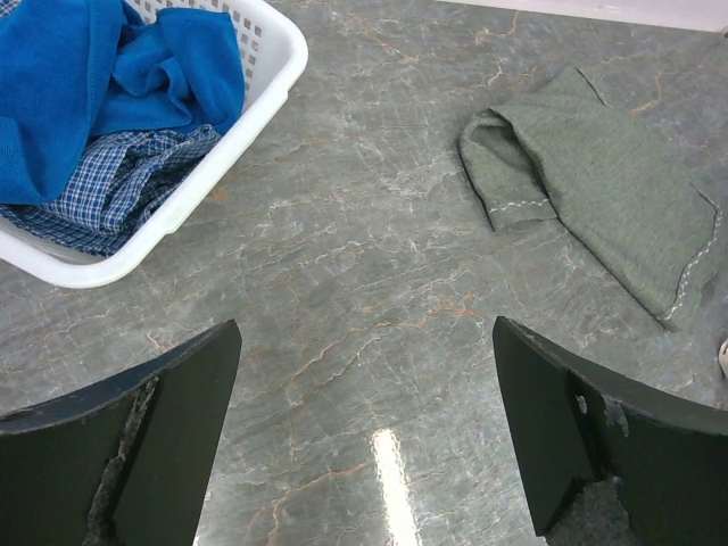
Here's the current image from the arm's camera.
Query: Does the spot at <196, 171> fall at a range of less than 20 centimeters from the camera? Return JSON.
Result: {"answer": false}
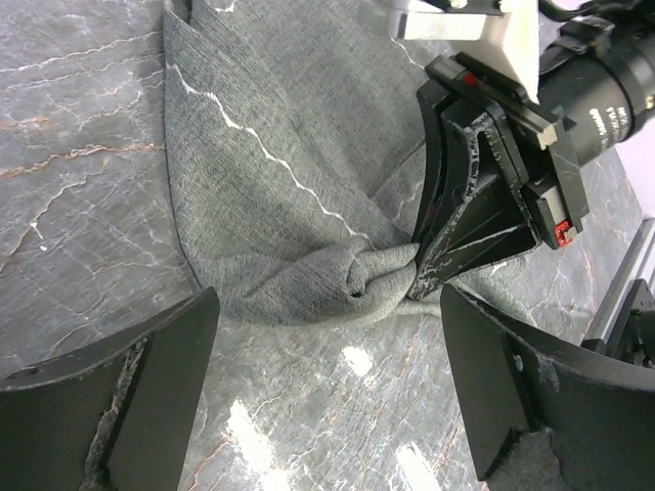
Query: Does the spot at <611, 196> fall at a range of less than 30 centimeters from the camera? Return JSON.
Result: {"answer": false}
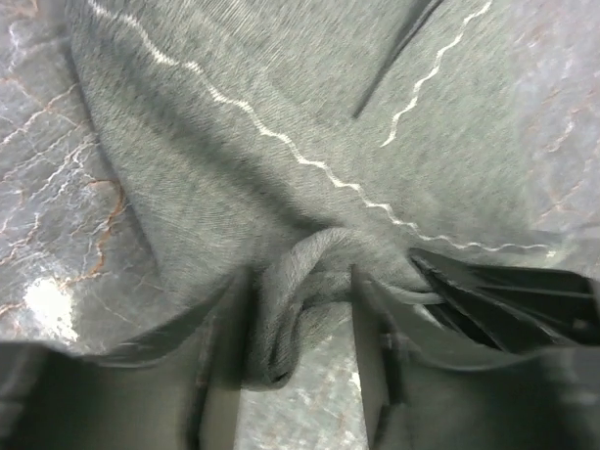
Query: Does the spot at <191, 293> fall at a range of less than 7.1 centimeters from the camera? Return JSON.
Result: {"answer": false}
